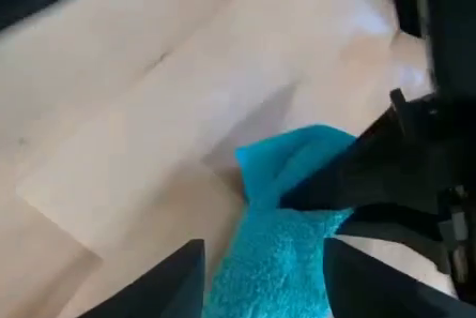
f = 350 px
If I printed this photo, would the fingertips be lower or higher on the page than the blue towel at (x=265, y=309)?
The fingertips are higher in the photo.
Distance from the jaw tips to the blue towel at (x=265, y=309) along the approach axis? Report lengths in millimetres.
About 40 millimetres, forward only.
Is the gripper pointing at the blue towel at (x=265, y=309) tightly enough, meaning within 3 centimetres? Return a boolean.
false
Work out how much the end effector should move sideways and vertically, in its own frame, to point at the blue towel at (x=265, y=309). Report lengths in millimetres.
It's 6 millimetres to the right and 53 millimetres down.
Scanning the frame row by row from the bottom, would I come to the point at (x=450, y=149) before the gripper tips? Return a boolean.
False.
